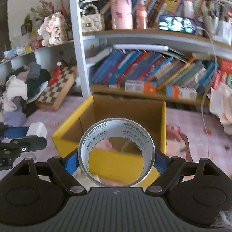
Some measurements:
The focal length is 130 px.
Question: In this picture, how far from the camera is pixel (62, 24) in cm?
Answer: 52.7

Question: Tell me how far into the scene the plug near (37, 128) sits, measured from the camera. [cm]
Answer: 16.2

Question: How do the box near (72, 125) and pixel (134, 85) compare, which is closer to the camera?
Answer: box near (72, 125)

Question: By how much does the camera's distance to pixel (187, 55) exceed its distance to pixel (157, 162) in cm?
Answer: 42.5

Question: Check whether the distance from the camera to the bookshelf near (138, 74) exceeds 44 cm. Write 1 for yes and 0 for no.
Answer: 1

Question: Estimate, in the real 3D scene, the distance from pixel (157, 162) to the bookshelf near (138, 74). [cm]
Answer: 55.9

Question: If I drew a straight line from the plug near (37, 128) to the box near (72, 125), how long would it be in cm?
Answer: 17.2

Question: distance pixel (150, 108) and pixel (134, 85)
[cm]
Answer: 23.9

